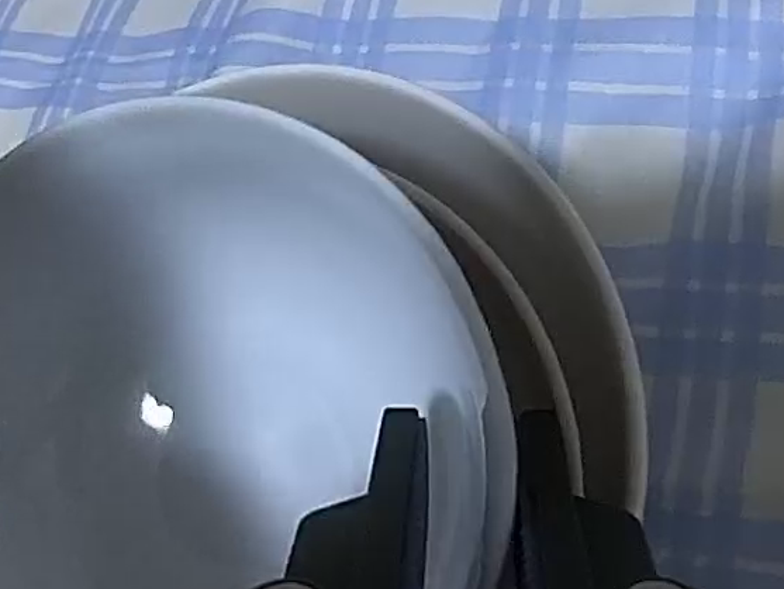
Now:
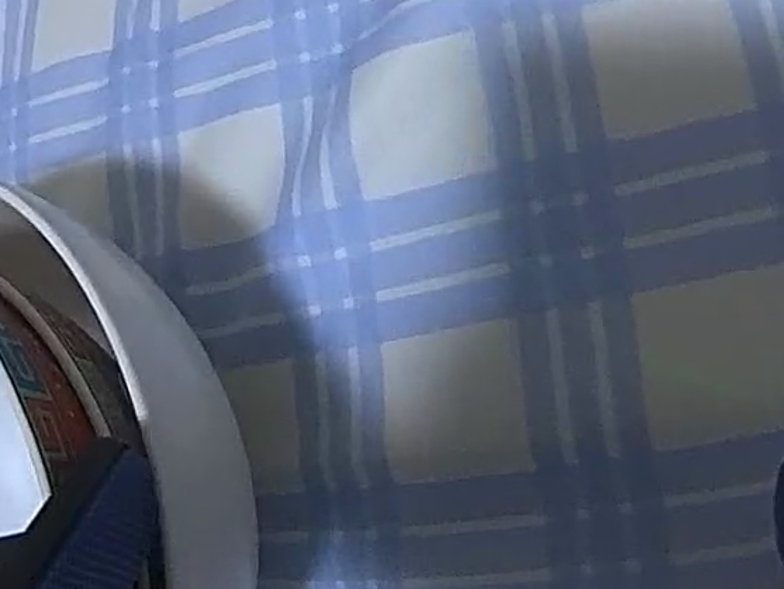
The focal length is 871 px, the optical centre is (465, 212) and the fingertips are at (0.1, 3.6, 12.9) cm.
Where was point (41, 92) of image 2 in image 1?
[403, 39]
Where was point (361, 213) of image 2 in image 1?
[762, 255]
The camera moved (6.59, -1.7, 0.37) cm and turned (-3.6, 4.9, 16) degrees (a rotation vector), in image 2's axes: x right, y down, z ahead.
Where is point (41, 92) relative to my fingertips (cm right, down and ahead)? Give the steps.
Same point in image 1: (403, 39)
Lens distortion: too large to triangulate
Depth by eye ≈ 21.1 cm
Right of the camera ≈ -11.3 cm
Down from the camera ≈ -3.2 cm
From the fingertips = (right, down, depth) - fingertips = (-11.3, -3.2, 21.1) - (0.1, 3.6, 12.9) = (-11.4, -6.8, 8.2) cm
Between the fingers? no
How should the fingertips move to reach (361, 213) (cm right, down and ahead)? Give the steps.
Same point in image 1: (762, 255)
Lens distortion: small
With the camera's turn undone = (762, 255) rotated by (3.6, -4.9, -16) degrees = (675, 129)
Parallax in x = 675 - 361 = 314 px
Pixels from centre = 675 - 465 = 210 px
Depth = (focal length · move right - pixels from centre · move ahead) / parallax = (871 · 6.59 - 210 · 0.37) / 314 = (5739.89 - 77.7) / 314 = 5662.19 / 314 = 18.0 cm
Right of the camera = (x - centre x) · depth / focal length = (361 - 465) · 18.0 / 871 = -2.1 cm
Down from the camera = (y - centre y) · depth / focal length = (213 - 212) · 18.0 / 871 = 0.0 cm
From the fingertips = (right, down, depth) - fingertips = (-2.1, 0.0, 18.0) - (0.1, 3.6, 12.9) = (-2.2, -3.6, 5.1) cm
Between the fingers? no
